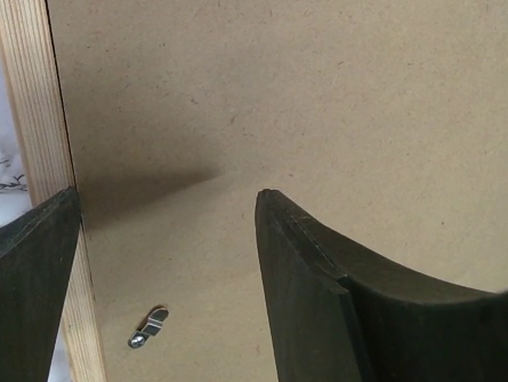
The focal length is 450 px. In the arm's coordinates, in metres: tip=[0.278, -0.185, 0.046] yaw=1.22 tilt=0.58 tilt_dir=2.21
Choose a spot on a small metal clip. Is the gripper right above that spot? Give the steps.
Small metal clip: pixel (150, 328)
Going straight down, the gripper lands at: (150, 168)
Error right in the picture ≈ -0.004 m
Error up in the picture ≈ -0.080 m
Picture right, in the arm's axes = (cos(yaw), sin(yaw)) = (cos(1.22), sin(1.22)) = (0.344, 0.939)
Picture up, in the arm's axes = (-sin(yaw), cos(yaw)) = (-0.939, 0.344)
Move = error right * picture right + error up * picture up = -0.004 * (0.344, 0.939) + (-0.080) * (-0.939, 0.344) = (0.074, -0.031) m
Goal = tip + move = (0.278, -0.185) + (0.074, -0.031) = (0.352, -0.216) m
Length of the move = sqrt(0.074^2 + (-0.031)^2) = 0.080 m
Lined up (within 0.02 m)? 0.080 >= 0.02, so no
